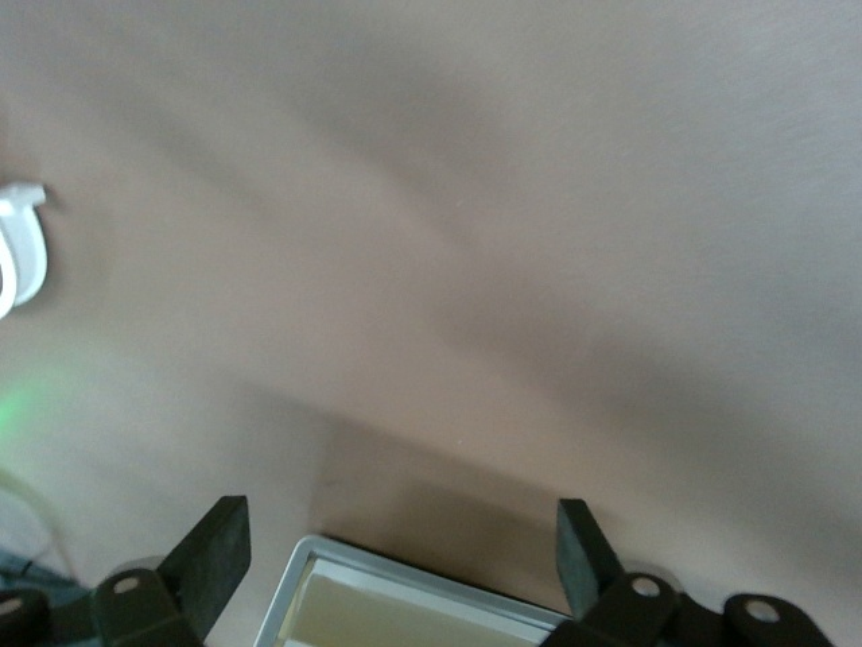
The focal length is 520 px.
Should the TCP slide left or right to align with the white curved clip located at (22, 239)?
left
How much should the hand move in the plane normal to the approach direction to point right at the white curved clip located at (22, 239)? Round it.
0.23 m to the left, 0.10 m up
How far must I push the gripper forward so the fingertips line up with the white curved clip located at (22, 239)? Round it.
approximately 0.14 m
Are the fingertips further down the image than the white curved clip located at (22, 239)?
yes
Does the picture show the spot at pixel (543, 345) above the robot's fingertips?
yes
